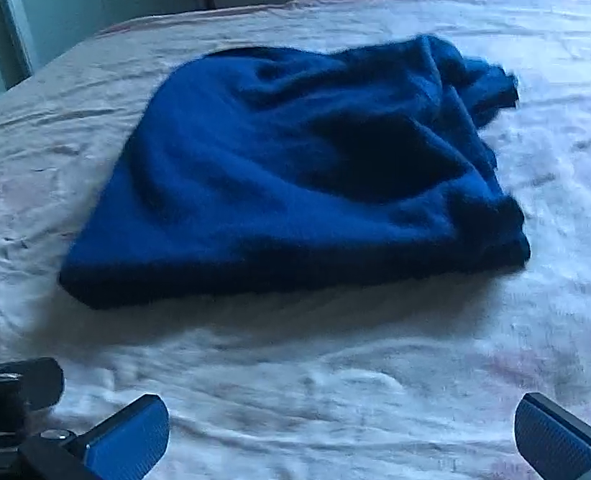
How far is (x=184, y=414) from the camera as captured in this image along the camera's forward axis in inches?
7.21

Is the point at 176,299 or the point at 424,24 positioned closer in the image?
the point at 176,299

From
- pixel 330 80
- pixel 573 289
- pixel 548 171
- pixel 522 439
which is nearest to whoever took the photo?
pixel 522 439

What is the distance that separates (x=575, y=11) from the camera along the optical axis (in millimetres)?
563

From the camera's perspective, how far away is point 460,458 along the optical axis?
14.9 cm

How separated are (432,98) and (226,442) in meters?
0.185

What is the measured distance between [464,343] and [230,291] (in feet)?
0.326

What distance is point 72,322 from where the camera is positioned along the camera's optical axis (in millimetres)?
235

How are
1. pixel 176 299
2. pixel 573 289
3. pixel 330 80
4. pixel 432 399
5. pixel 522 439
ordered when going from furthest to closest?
pixel 330 80, pixel 176 299, pixel 573 289, pixel 432 399, pixel 522 439

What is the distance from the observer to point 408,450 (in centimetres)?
15.5

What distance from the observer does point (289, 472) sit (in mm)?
157

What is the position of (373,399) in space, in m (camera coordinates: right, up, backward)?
(0.026, -0.054, -0.175)

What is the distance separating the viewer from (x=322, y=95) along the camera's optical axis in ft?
0.996

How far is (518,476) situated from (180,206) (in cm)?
18.1

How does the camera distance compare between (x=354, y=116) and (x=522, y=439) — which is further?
(x=354, y=116)

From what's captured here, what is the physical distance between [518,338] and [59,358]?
19.0 cm

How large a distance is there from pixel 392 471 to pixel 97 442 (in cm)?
9.3

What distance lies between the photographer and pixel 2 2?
2.978 feet

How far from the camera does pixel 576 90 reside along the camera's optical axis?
357 millimetres

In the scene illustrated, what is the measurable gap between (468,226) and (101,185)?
9.81 inches

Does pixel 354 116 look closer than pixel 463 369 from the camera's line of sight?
No

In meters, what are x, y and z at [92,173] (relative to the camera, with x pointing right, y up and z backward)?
(-0.147, 0.049, -0.368)

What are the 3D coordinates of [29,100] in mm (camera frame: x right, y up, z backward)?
(-326, 173, -586)
